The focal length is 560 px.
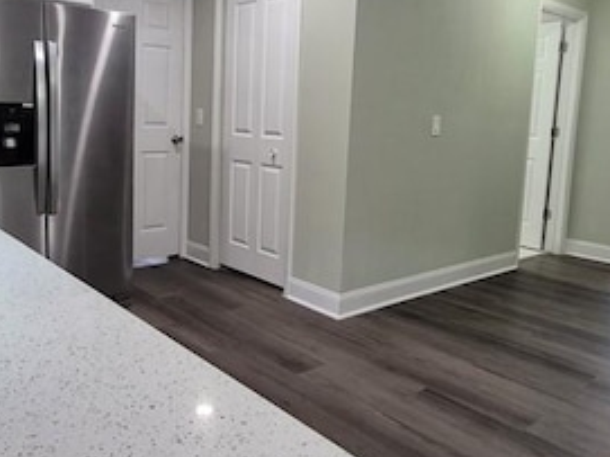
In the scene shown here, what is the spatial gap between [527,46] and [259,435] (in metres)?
4.20

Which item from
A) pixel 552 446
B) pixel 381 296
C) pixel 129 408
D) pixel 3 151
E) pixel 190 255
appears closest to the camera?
pixel 129 408

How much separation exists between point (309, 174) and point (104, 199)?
46.4 inches

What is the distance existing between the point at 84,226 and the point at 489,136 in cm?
274

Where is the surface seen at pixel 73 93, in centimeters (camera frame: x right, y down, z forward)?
(-125, -72, 280)

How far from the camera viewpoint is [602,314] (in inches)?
144

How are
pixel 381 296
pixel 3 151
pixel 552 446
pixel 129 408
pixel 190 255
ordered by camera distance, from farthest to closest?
pixel 190 255 → pixel 381 296 → pixel 3 151 → pixel 552 446 → pixel 129 408

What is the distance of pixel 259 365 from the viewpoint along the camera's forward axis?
8.64 ft

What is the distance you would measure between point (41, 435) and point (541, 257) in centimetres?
496

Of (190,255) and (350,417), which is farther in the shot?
(190,255)

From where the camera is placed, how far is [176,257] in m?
4.25

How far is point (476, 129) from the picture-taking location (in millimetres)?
3882

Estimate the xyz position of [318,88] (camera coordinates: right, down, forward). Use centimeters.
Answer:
(5, -81, 315)

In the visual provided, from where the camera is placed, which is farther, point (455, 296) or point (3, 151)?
point (455, 296)

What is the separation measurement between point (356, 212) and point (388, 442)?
4.41ft

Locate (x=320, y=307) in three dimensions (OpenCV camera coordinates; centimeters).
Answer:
(6, 42, 332)

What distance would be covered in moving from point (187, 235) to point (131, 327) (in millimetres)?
3520

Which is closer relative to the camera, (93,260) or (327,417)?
(327,417)

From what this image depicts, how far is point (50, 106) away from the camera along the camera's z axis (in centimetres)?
272

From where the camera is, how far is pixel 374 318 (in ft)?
10.8

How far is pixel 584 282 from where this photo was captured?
430cm

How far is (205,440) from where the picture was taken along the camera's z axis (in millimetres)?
545

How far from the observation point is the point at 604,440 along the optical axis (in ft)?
7.52
